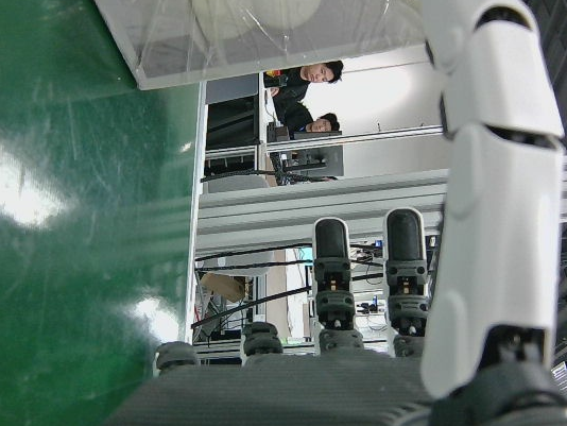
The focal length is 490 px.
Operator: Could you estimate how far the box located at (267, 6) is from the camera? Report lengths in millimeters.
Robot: Approximately 244 mm
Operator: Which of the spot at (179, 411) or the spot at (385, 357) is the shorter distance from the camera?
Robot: The spot at (179, 411)
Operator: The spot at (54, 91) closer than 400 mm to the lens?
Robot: Yes
